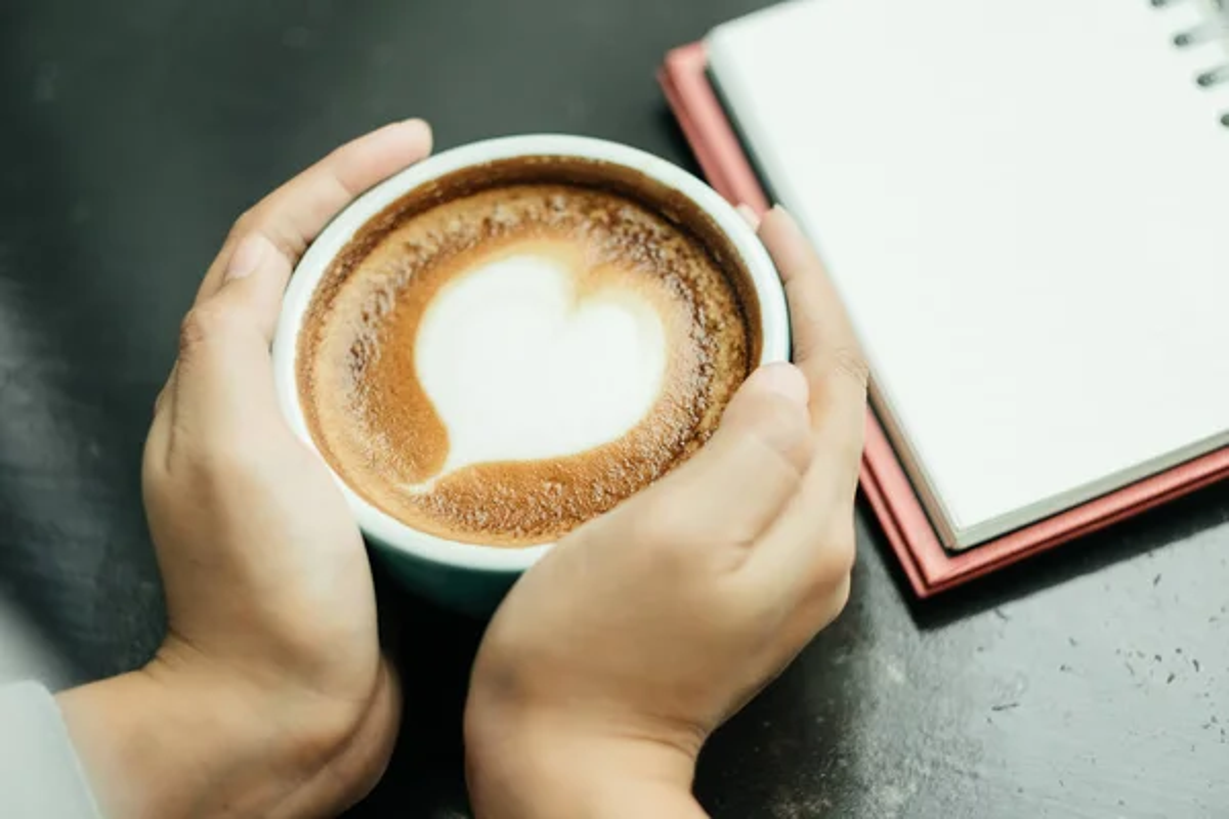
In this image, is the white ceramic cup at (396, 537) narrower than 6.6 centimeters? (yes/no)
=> No.
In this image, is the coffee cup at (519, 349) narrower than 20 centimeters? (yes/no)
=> Yes.
